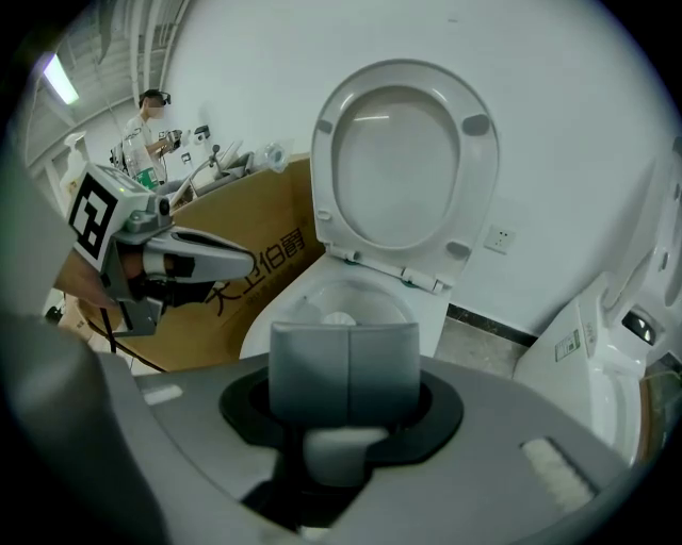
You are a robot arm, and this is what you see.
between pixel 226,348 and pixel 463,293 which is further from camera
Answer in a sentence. Measured from the camera, the farther of pixel 226,348 and pixel 463,293 is pixel 463,293.
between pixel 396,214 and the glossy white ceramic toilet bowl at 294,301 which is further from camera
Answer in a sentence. Measured from the camera, the farther of pixel 396,214 and the glossy white ceramic toilet bowl at 294,301 is the glossy white ceramic toilet bowl at 294,301.
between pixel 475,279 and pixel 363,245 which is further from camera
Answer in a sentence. Measured from the camera, the farther of pixel 475,279 and pixel 363,245 is pixel 475,279.
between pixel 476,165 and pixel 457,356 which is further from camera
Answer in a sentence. Measured from the camera, the farther of pixel 476,165 and pixel 457,356 is pixel 457,356.
